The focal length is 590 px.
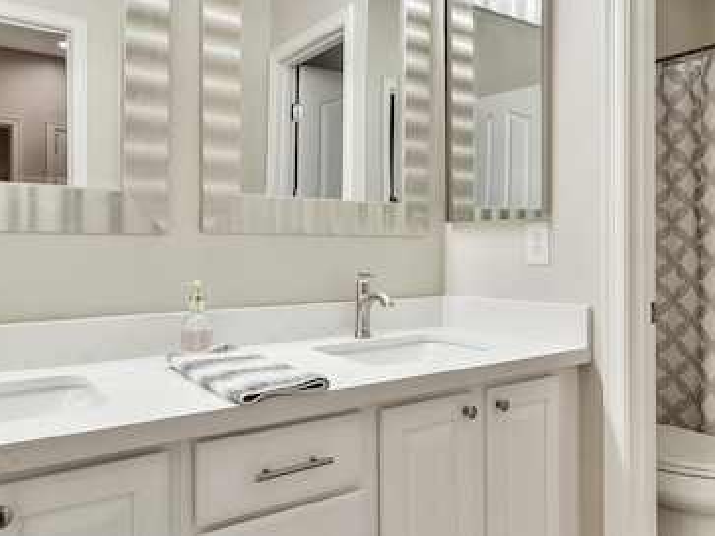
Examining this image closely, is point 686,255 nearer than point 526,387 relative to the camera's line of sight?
No

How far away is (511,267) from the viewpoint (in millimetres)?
1781

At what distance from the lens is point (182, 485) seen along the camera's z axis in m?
1.00

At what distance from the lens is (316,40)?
174 centimetres

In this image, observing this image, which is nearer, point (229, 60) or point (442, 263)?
point (229, 60)

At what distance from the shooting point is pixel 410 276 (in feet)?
6.41

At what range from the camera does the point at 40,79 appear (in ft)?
4.44

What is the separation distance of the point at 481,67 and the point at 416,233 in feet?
1.84

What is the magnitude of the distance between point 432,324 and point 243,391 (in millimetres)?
1040

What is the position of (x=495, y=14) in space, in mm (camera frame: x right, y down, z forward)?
(429, -783, 1813)

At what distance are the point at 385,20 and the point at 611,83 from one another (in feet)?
2.46

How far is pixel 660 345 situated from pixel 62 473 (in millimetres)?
2282

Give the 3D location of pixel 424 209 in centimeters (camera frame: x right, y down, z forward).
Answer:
(22, -19, 195)

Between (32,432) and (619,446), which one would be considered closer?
(32,432)

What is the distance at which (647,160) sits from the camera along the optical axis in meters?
1.50

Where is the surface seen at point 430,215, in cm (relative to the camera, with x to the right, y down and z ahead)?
(25, -18, 198)

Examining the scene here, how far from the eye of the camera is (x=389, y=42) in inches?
74.2

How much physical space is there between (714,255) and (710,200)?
21 centimetres

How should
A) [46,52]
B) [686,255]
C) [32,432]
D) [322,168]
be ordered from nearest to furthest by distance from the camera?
[32,432] → [46,52] → [322,168] → [686,255]

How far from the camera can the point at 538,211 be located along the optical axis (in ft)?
5.43

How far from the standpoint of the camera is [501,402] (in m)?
1.40

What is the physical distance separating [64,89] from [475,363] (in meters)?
1.13

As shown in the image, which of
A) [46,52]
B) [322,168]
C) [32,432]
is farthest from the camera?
[322,168]
